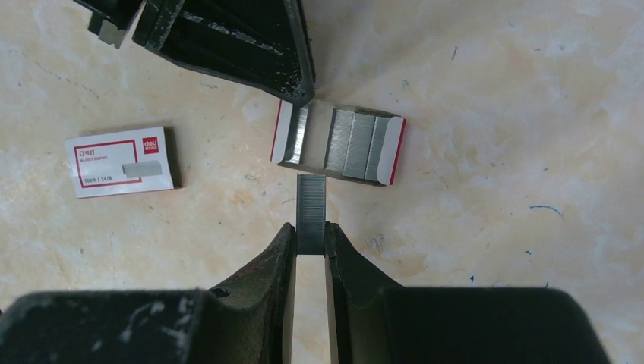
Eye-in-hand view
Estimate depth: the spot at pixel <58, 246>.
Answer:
Around 0.230 m
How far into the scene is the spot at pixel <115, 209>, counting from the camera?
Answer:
Around 0.221 m
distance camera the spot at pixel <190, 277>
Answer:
Around 0.221 m
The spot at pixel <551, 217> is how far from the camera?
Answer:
Around 0.188 m
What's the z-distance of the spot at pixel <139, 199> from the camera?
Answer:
Around 0.218 m
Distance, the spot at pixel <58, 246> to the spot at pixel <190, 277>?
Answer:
Around 0.100 m
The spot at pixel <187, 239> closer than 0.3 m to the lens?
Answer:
Yes
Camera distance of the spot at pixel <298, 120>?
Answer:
Around 0.192 m
